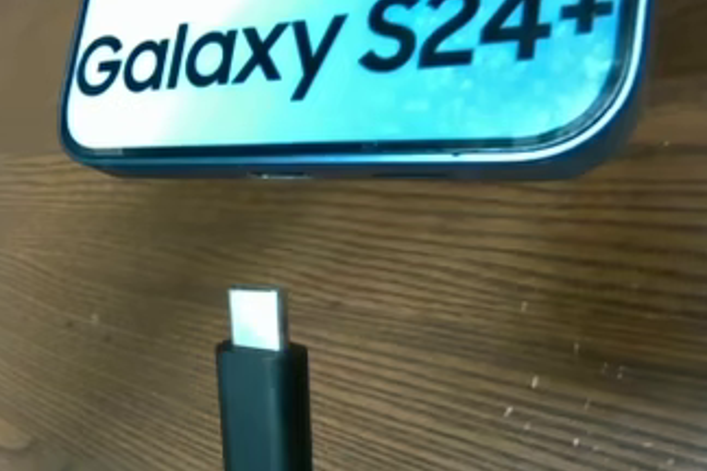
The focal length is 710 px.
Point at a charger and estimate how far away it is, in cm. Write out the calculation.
Location: (265, 424)
Edge pixels: (220, 408), (309, 404)
Apparent size = √((309 − 220)² + (408 − 404)²) = 89 px
Actual size ≈ 1.1 cm
Depth = focal length × actual size / apparent size = 710 × 1.1 / 89 = 8.8 cm
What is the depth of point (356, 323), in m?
0.238
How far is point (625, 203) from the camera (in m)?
0.191
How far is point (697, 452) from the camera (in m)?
0.159
